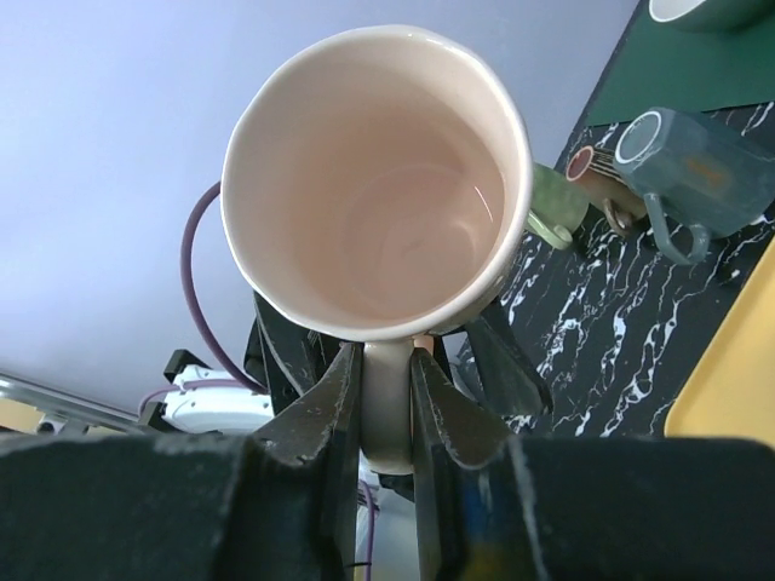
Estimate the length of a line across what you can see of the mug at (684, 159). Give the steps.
Real span ≈ 12.7 cm
Endpoints: (648, 111), (737, 230)
Span in pixels = √((737 − 648)² + (230 − 111)²) = 149 px
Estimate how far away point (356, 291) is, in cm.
16.5
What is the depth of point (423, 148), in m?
0.15
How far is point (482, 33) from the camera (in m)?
0.72
